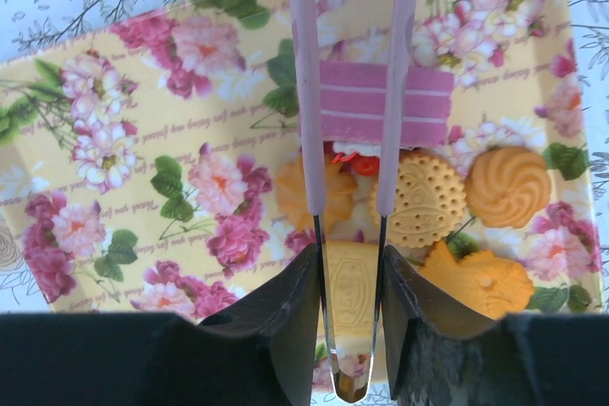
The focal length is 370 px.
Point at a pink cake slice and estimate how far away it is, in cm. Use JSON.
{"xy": [353, 82], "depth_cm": 15.6}
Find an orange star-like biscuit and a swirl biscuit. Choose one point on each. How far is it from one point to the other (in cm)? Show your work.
Orange star-like biscuit: at (485, 281), depth ≈ 18.4 cm
Swirl biscuit: at (507, 181), depth ≈ 17.3 cm
Gap in the image plane ≈ 5.0 cm
Depth gap = 18.4 − 17.3 = 1.1 cm
Total distance = √(gap in the image plane² + depth gap²) = √(5.0² + 1.1²) = 5.1 cm
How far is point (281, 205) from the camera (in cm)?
18.8
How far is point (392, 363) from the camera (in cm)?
10.3
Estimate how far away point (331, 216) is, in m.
0.19
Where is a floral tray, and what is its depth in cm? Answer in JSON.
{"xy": [144, 114], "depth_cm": 18.6}
